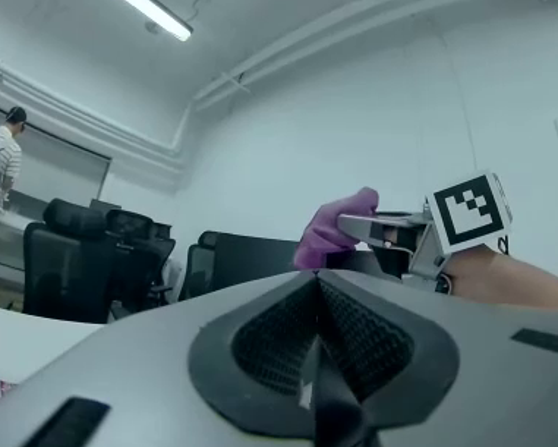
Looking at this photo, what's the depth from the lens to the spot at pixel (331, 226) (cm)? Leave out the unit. 30
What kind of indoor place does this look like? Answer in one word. Office
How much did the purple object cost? I can't tell from the photo what the purple object cost.
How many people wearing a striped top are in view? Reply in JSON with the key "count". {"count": 1}
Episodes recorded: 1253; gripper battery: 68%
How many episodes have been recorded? 1253 episodes have been recorded.
